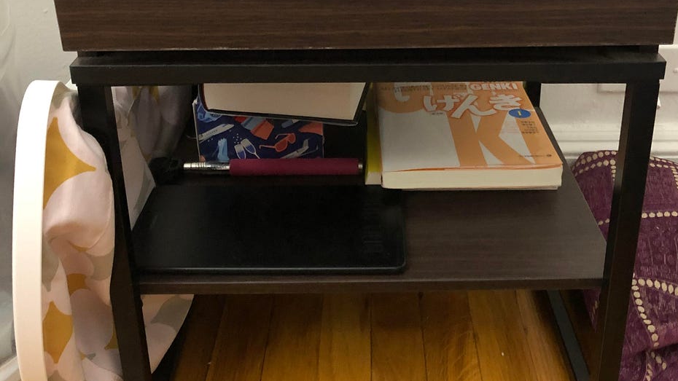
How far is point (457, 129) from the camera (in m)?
0.861
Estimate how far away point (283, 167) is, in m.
0.854
